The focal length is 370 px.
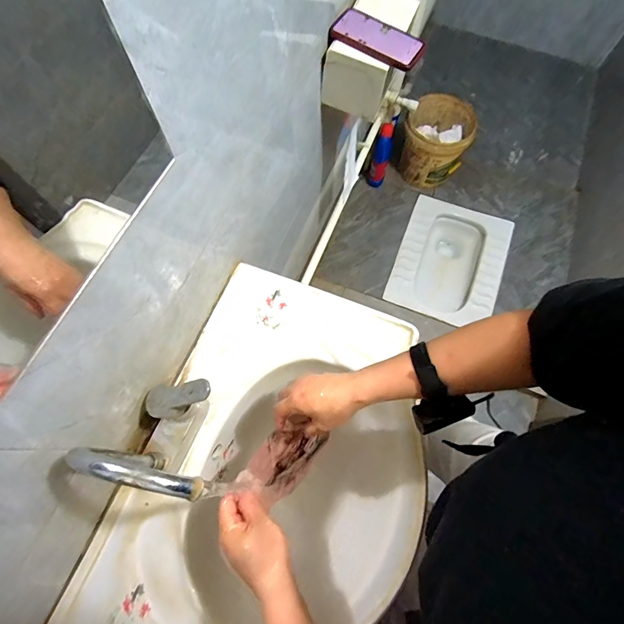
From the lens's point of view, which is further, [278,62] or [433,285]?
[433,285]

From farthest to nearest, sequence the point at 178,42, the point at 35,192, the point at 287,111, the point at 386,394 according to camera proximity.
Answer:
1. the point at 35,192
2. the point at 287,111
3. the point at 386,394
4. the point at 178,42

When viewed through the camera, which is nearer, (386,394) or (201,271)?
(386,394)

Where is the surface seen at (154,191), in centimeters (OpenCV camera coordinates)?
(-16.3, -12.5, 39.4)

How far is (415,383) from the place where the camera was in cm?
41.8

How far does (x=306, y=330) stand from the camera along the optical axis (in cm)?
62.3

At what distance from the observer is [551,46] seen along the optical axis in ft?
6.288

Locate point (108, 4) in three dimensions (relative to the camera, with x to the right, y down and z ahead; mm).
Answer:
(-142, -215, 267)

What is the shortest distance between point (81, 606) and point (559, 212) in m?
1.823

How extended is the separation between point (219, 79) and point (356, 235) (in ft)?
3.425

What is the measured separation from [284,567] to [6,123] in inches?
54.80

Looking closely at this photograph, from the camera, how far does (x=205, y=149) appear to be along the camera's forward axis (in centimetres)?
45.3

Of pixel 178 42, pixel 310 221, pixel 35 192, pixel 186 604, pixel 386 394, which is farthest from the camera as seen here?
pixel 35 192

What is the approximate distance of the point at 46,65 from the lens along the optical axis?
42.56 inches

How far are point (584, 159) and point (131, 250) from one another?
190.6 cm

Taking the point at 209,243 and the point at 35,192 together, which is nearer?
the point at 209,243

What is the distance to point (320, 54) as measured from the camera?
0.698m

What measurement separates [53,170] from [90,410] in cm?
117.2

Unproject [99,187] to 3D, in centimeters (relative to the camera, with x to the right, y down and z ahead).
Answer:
(-75.3, -44.3, 135.6)

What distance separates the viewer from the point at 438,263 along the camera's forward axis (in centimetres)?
151.5

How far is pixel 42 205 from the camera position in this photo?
4.166 ft

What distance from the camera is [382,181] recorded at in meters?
1.506

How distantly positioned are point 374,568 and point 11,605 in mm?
431
